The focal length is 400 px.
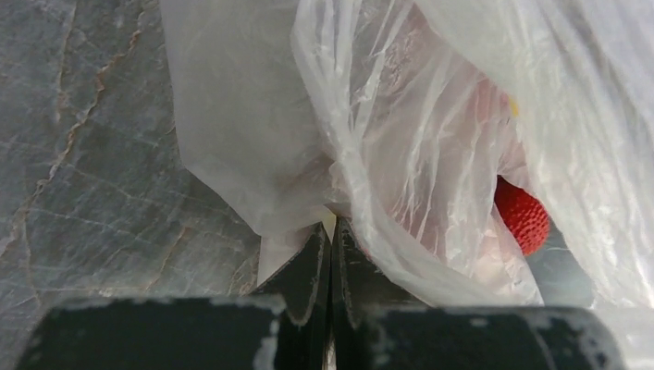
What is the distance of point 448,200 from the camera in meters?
0.163

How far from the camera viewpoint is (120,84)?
0.133 meters

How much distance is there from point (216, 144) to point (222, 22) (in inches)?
1.76

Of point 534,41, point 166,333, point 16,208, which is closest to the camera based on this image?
point 166,333

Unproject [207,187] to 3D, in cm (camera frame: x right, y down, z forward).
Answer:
(-4.7, 0.1, 15.9)

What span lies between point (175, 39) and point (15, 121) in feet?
0.179

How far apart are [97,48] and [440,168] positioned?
13.0cm

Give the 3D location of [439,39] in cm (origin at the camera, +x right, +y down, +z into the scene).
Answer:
(4.4, -5.7, 15.4)

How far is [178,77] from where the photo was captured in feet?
0.470

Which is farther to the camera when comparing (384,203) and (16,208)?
(384,203)

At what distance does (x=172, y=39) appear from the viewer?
0.139 m

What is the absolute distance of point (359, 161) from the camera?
0.513 feet

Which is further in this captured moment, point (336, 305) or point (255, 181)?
point (255, 181)

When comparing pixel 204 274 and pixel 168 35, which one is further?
pixel 204 274

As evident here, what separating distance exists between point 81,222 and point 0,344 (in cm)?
4.4

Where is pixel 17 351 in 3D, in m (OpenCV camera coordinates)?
(-0.101, 0.054, 0.134)

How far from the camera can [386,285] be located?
0.278 feet

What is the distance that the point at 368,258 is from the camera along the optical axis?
0.101m

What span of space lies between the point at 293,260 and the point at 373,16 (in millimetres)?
99

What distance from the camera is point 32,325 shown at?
134 millimetres

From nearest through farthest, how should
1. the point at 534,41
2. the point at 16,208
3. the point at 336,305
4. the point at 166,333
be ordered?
1. the point at 166,333
2. the point at 336,305
3. the point at 16,208
4. the point at 534,41

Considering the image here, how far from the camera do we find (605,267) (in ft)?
0.581

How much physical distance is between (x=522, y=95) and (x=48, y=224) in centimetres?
17.6
